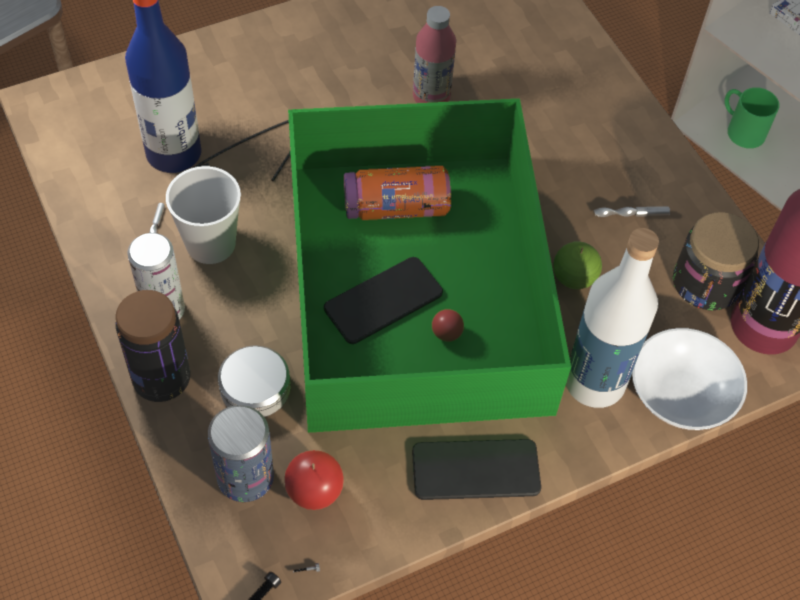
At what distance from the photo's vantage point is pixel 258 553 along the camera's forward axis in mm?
1417

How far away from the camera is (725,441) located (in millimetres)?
2332

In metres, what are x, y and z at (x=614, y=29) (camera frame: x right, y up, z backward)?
(0.491, 0.619, -2.884)

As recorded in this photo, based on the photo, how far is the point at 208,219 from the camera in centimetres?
164.5

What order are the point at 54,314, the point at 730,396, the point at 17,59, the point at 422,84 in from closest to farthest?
the point at 730,396 < the point at 422,84 < the point at 54,314 < the point at 17,59

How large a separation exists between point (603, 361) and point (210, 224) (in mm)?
498

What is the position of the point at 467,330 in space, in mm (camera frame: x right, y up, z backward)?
(85, -38, -1579)

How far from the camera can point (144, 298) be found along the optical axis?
1414mm

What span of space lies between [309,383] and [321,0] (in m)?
0.724

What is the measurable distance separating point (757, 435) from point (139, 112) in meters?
1.330

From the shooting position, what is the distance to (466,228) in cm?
166.3

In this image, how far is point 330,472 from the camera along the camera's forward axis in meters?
1.411

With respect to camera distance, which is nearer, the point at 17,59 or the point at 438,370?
the point at 438,370

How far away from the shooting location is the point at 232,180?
156.7 centimetres

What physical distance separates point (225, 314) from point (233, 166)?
0.773 ft

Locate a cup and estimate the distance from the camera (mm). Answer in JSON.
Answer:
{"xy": [203, 206], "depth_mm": 1625}

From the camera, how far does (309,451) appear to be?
4.692 feet
